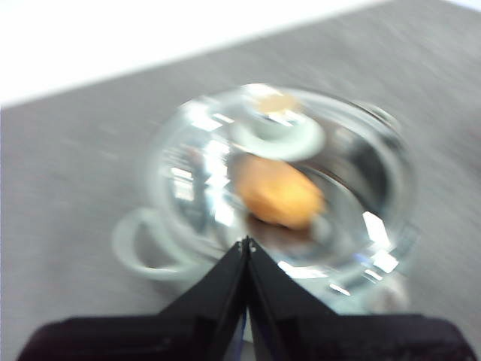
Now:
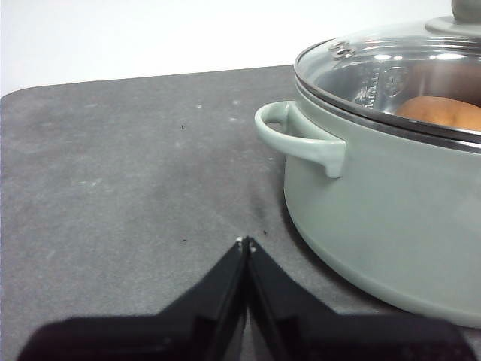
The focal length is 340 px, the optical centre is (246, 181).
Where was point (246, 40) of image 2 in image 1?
[108, 51]
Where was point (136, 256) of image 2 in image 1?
hidden
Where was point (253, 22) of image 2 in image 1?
[110, 33]
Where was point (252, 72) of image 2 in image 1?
[122, 84]
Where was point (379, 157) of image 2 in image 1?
hidden
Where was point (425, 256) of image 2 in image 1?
hidden
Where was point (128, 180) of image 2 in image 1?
[21, 261]
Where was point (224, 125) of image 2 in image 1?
[105, 167]
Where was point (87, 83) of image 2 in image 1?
out of view
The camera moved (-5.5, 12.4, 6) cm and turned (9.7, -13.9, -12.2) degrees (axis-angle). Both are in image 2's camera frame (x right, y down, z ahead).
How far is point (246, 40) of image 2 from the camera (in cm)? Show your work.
In image 1: (108, 51)
Lens distortion: small
Without the rotation = (108, 51) rotated by (-9.7, 13.9, 12.2) degrees = (222, 104)
Shift in y = 104 - 40 = 64 px
Pixels from centre = 104 - 181 = -77 px
Depth = (focal length * move down - pixels from centre * move ahead) / shift = (340 * 12.4 - (-77) * 6) / 64 = (4216 - (-462)) / 64 = 4678 / 64 = 73.1 cm
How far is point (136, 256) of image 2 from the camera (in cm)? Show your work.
In image 1: hidden, so can't triangulate
Depth by eye ≈ 29.6 cm
